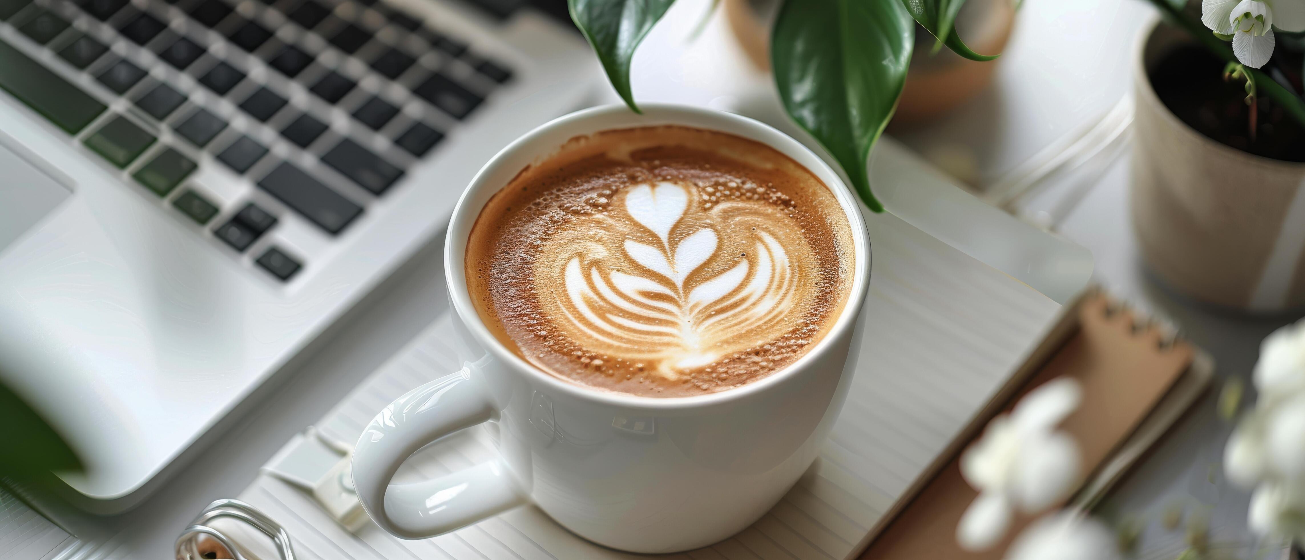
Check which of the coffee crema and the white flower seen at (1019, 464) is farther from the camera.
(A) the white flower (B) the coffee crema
B
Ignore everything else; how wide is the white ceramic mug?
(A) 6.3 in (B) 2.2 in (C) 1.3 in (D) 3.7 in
D
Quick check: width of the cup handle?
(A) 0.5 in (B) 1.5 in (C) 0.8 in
B
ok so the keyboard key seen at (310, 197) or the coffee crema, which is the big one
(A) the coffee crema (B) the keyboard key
A
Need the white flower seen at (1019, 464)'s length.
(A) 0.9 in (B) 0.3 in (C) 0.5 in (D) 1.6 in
D
